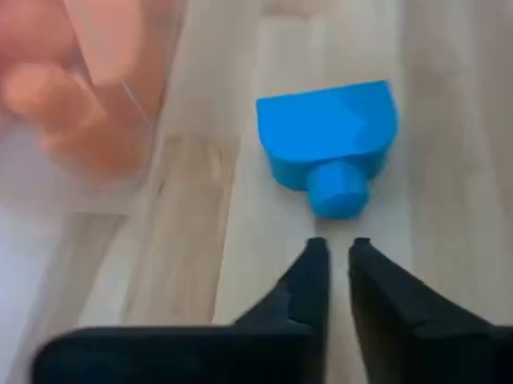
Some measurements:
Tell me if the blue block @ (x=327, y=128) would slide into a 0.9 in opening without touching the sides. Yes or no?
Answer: no
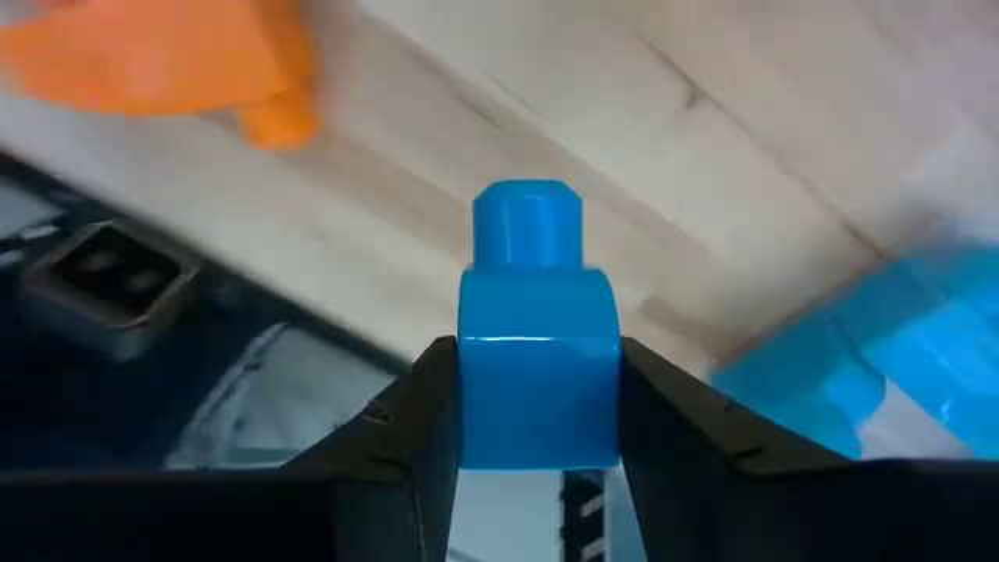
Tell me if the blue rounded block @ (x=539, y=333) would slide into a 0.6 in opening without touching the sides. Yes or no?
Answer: no
